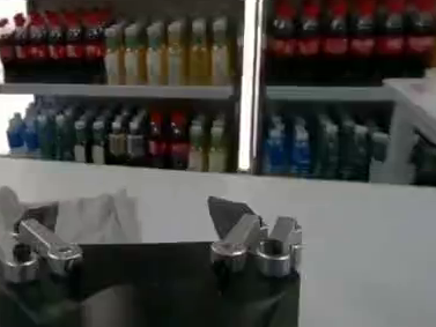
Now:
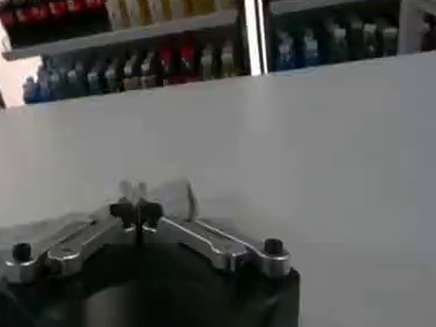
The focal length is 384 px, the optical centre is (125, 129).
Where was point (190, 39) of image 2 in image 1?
[183, 106]
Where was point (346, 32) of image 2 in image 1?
[337, 129]
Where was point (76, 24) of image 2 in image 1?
[73, 71]
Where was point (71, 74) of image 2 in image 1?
[59, 118]
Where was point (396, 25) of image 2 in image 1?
[386, 132]
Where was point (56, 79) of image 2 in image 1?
[43, 119]
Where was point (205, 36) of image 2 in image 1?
[198, 105]
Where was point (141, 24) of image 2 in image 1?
[137, 84]
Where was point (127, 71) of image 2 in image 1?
[116, 126]
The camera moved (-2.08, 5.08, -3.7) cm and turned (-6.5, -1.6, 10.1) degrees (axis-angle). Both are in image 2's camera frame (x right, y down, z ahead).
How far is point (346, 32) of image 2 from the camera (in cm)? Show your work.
Same point in image 1: (337, 129)
Lens distortion: small
With the camera's turn undone = (337, 129) rotated by (6.5, 1.6, -10.1) degrees = (347, 46)
Disparity in y = 46 - 32 = 14 px
Pixels from centre = 46 - 129 = -83 px
Depth = (focal length * move down - pixels from centre * move ahead) / disparity = (384 * 5.08 - (-83) * (-3.7)) / 14 = (1950.72 - 307.1) / 14 = 1643.62 / 14 = 117.4 cm
